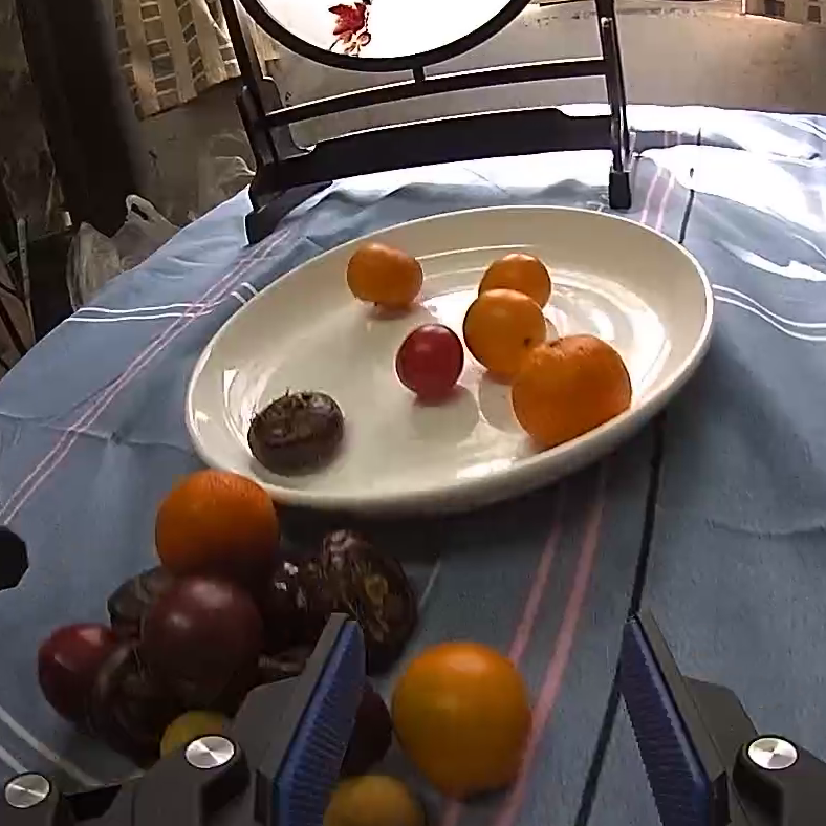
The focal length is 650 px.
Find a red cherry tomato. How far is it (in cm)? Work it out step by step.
Position in the image: (431, 359)
Edges: (406, 337), (458, 388)
Span in the image = sqrt((458 - 406)**2 + (388 - 337)**2) = 73 px
Actual span ~ 3.4 cm
Depth = focal length * actual span / span in the image = 650 * 3.4 / 73 = 30.3 cm
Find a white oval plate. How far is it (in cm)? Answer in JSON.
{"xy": [659, 278], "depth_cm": 31.1}
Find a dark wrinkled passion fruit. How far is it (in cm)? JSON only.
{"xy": [295, 432], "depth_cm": 26.0}
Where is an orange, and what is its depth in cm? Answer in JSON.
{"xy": [462, 715], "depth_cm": 15.0}
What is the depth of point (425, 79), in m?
0.50
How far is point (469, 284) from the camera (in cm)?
37.1
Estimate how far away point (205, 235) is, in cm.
57.9
